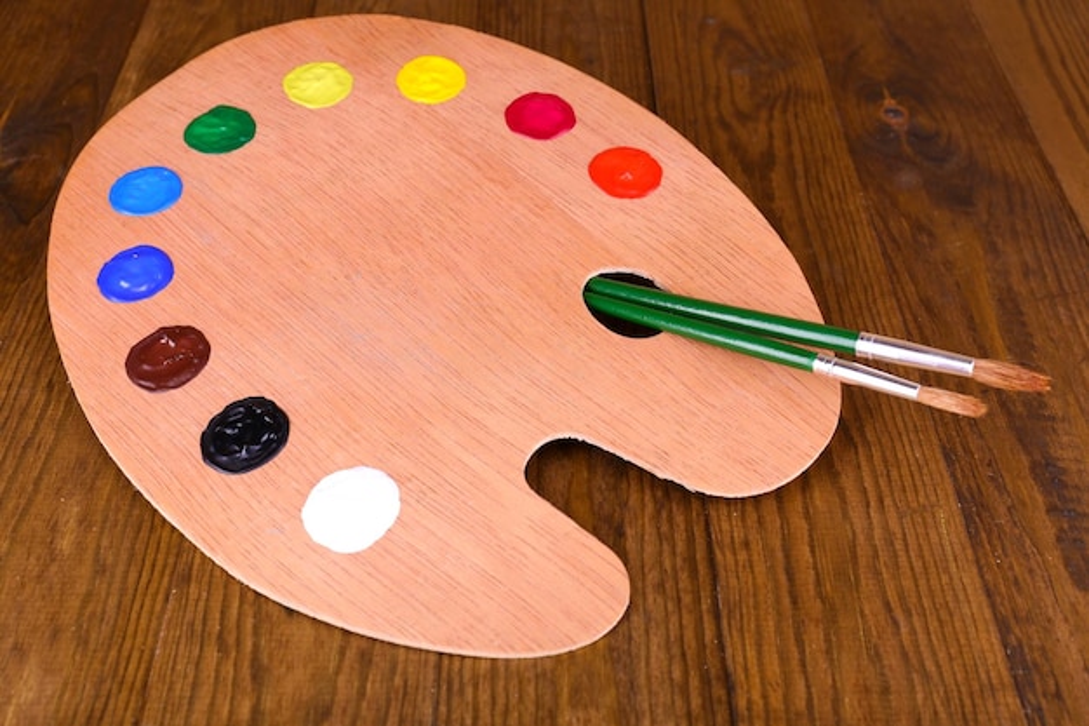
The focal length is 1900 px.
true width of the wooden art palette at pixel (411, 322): 20 centimetres
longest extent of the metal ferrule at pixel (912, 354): 4 centimetres
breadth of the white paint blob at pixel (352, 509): 3 centimetres
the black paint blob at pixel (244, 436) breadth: 3 centimetres
